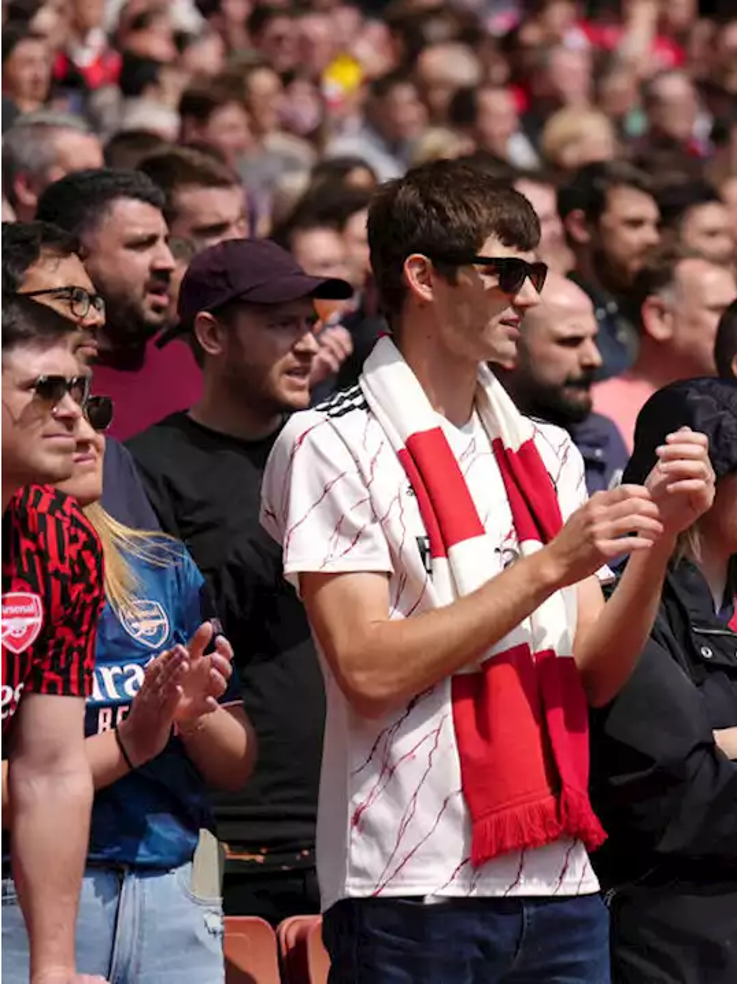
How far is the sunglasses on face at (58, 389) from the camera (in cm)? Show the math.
Opposite edges: (28, 387), (89, 388)
True span ≈ 10.4 cm
Span in pixels = √((89 - 28)² + (388 - 387)²) = 61 px
Focal length ≈ 4880 px
Distance from the camera = focal length × true span / span in pixels = 4880 × 10.4 / 61 = 832.0 cm
